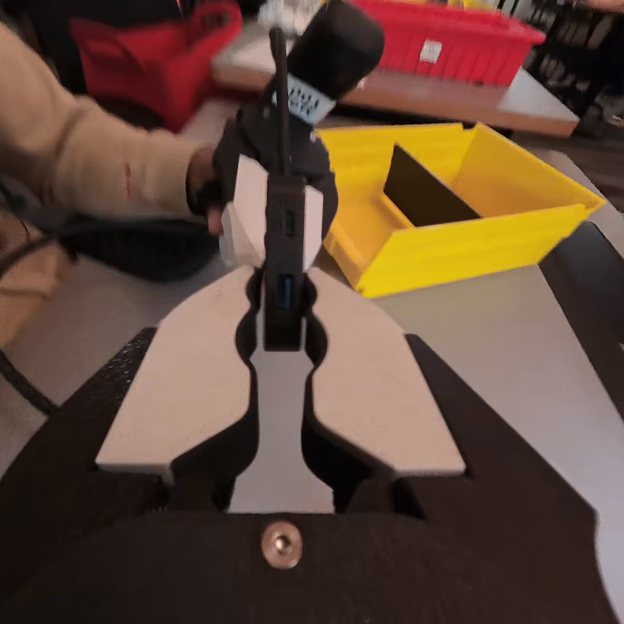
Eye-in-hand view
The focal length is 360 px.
Give the 3D distance separating the point at (x=33, y=354) and the point at (x=106, y=92).
A: 1149 millimetres
B: 788 millimetres
B
Guess how far the point at (x=153, y=286) is from the lens.
A: 1242 millimetres
B: 549 millimetres
C: 365 millimetres
D: 826 millimetres
C
How far is the point at (x=106, y=92) from me, looking through this camera?
A: 788 millimetres
B: 1295 millimetres
C: 2130 millimetres
D: 3502 millimetres
A
Guess how far the point at (x=33, y=354) is from the lens.
A: 294 millimetres
B: 510 millimetres
A
What distance separates the point at (x=153, y=286) from the point at (x=229, y=191)?
A: 204 millimetres
B: 425 millimetres
C: 295 millimetres
A
which is nearer, the point at (x=11, y=227) or the point at (x=524, y=182)
A: the point at (x=11, y=227)
B: the point at (x=524, y=182)
A
Could you check which is nearer to the camera, the point at (x=229, y=191) or the point at (x=413, y=461)?
A: the point at (x=229, y=191)
B: the point at (x=413, y=461)
B
